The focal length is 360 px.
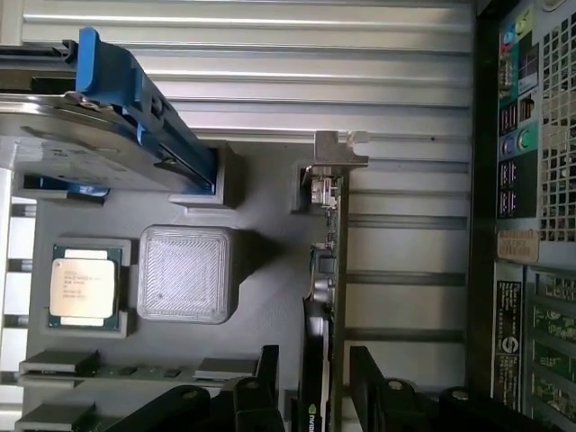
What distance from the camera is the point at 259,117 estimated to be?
0.26 m

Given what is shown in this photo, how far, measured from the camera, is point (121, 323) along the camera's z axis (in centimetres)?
23.3

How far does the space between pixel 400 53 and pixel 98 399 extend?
12.74 inches

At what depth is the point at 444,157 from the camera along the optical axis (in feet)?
0.82

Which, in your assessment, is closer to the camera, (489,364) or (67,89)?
(67,89)

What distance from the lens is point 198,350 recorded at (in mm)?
243

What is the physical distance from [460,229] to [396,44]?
141 mm

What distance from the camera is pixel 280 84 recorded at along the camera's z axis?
10.09 inches

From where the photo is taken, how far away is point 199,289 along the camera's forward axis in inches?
4.05

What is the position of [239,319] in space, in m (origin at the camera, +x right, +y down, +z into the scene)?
(-0.033, 0.068, 0.244)

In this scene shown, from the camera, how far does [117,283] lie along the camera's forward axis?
0.23 metres

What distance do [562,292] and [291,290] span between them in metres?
0.17

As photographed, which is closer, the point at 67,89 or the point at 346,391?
the point at 67,89

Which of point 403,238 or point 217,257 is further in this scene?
point 403,238

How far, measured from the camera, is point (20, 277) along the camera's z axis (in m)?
0.25

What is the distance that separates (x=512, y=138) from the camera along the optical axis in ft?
0.71

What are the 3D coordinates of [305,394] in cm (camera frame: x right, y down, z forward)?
(0.9, 8.4, 17.0)

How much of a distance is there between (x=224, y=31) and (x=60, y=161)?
158 mm

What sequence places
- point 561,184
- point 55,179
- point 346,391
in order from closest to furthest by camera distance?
point 561,184 → point 55,179 → point 346,391

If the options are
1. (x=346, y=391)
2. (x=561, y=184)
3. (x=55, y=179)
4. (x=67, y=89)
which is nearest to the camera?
(x=67, y=89)

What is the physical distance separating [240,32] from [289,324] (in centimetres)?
21.3

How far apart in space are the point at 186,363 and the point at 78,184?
0.14m

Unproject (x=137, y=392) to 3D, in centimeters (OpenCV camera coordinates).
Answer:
(-10.3, 11.8, 24.0)
